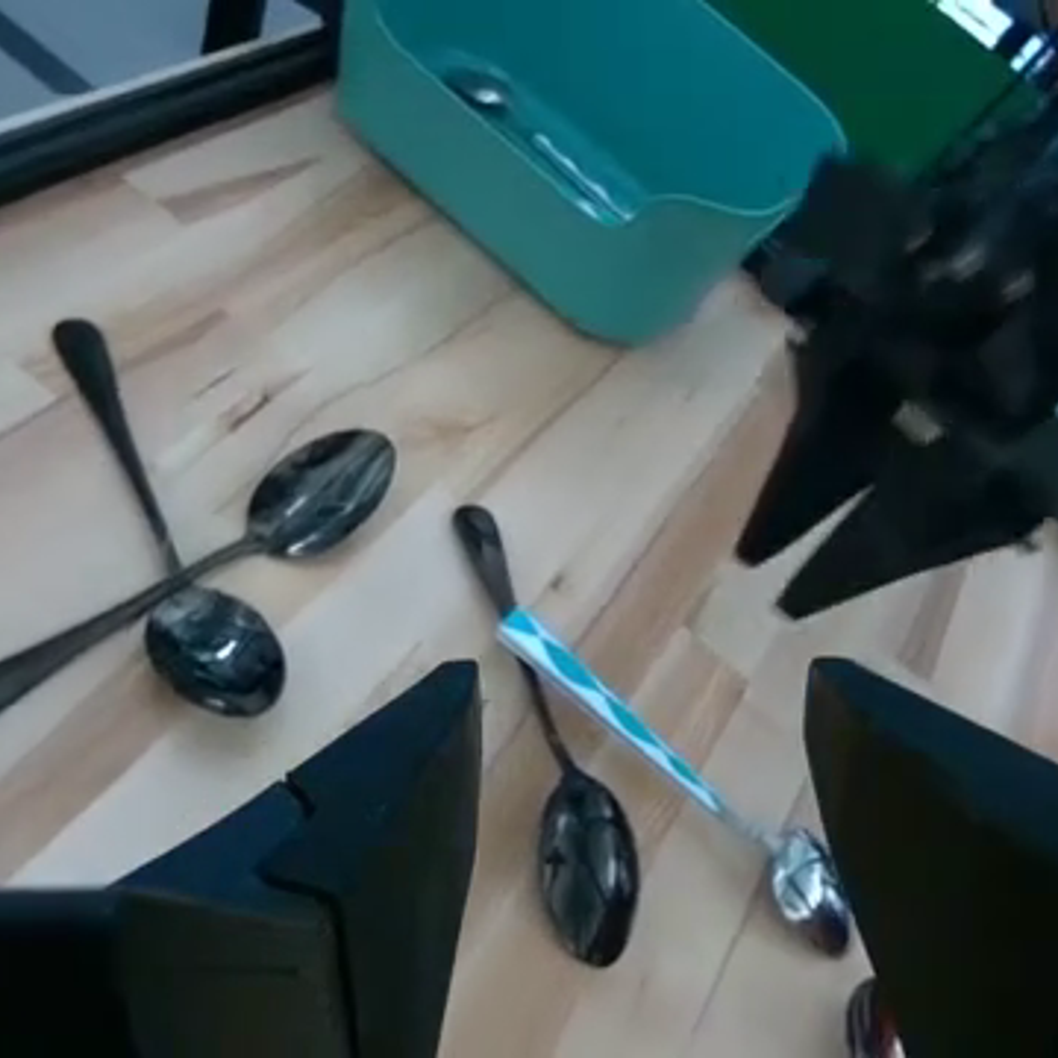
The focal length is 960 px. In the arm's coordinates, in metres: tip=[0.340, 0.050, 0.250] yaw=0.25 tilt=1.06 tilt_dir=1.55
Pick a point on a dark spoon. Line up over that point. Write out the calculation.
Dark spoon: pixel (318, 498)
Spot straight below the gripper: (239, 1051)
Gap right in the image ≈ -0.012 m, ignoring height (the point only appears right of the landing spot because of the viewpoint)
Gap up in the image ≈ 0.196 m
Image right, in the arm's axes = (cos(yaw), sin(yaw)) = (cos(0.25), sin(0.25)) = (0.969, 0.247)
Image up, in the arm's axes = (-sin(yaw), cos(yaw)) = (-0.247, 0.969)
Move = gap right * image right + gap up * image up = -0.012 * (0.969, 0.247) + 0.196 * (-0.247, 0.969) = (-0.060, 0.187) m
New position = tip + move = (0.340, 0.050) + (-0.060, 0.187) = (0.280, 0.237) m
Length of the move = sqrt((-0.060)^2 + 0.187^2) = 0.196 m
Already lined up (within 0.02 m)? 0.196 >= 0.02, so no
